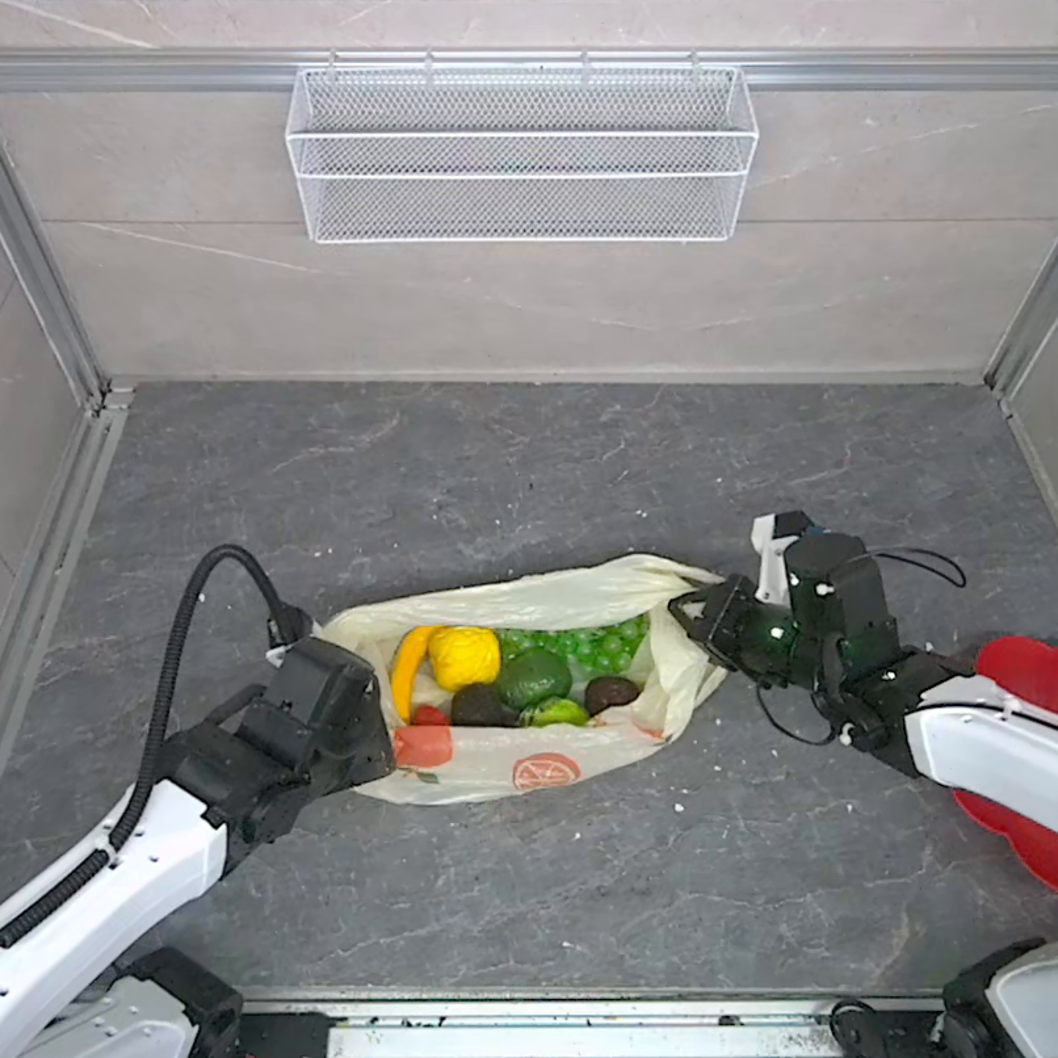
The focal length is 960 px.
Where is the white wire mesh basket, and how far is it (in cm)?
(591, 164), 90.2 cm
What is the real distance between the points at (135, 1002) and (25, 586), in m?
0.603
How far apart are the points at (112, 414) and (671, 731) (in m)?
0.827
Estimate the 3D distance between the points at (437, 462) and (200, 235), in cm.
37.7
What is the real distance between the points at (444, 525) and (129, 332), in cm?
48.6
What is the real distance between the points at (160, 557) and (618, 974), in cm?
63.4
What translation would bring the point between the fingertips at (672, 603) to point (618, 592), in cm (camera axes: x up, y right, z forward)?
1.2, -5.2, -1.6
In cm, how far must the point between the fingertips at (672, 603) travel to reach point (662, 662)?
6.9
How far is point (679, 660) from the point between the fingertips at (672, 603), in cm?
6.9
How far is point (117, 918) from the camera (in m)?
0.499
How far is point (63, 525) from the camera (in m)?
1.124
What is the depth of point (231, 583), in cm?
104.3
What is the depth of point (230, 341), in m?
1.220
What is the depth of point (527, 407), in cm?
120.8
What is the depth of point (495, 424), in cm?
119.1
